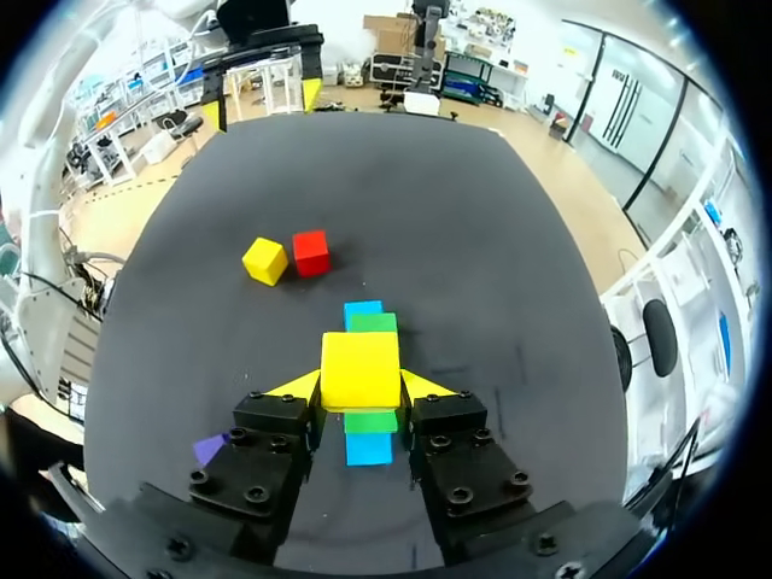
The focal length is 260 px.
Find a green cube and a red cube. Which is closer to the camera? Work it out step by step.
Green cube: at (363, 322), depth ≈ 16.1 cm
Red cube: at (309, 246), depth ≈ 23.0 cm
Depths: 16.1 < 23.0
Answer: green cube
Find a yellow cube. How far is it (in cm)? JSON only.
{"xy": [263, 259], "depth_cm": 21.8}
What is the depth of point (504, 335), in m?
0.223
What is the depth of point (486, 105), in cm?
294.4
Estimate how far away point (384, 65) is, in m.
2.428
